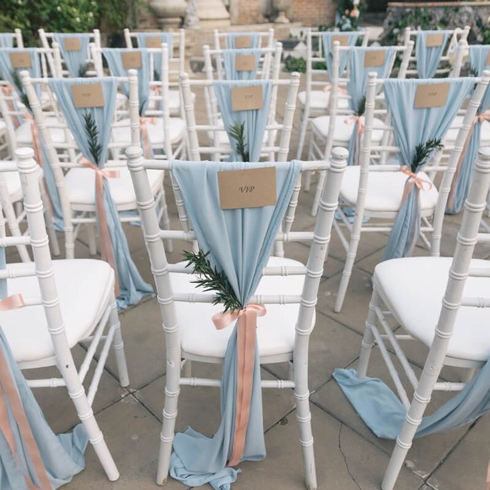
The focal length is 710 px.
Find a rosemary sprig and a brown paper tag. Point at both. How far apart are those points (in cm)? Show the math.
Rosemary sprig: at (212, 280), depth ≈ 170.5 cm
Brown paper tag: at (247, 188), depth ≈ 157.2 cm
Gap in the image plane ≈ 22.6 cm
Depth gap = 170.5 - 157.2 = 13.3 cm
Straight-line distance = √(gap in the image plane² + depth gap²) = √(22.6² + 13.3²) = 26.2 cm
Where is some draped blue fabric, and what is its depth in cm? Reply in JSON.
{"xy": [242, 272], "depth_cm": 169.9}
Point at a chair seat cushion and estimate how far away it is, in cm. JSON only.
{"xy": [266, 325], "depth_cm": 188.6}
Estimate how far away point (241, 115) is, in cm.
257.8
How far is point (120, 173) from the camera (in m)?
2.757
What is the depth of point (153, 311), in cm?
270.3
